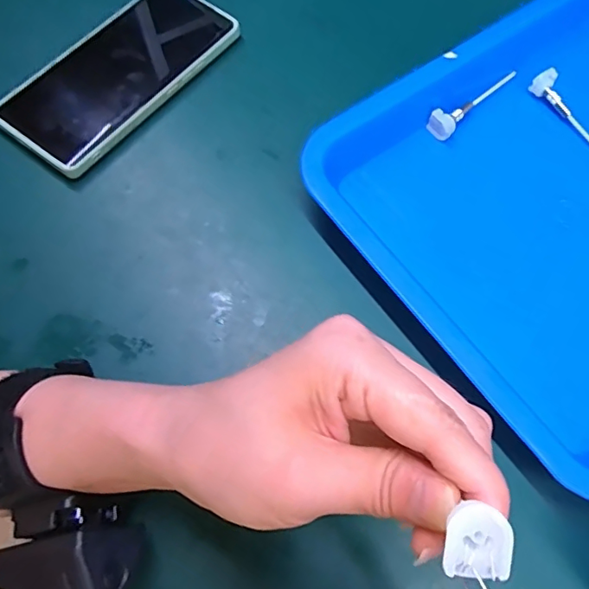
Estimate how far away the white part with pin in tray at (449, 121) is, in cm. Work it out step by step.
Edge pixels: (439, 140), (513, 70)
True size: about 7.0 cm
Size in pixels = sqrt((513 - 439)^2 + (140 - 70)^2) = 102 px
Focal length: about 520 px
Distance from the camera = focal length * true size / size in pixels = 520 * 7.0 / 102 = 35.7 cm
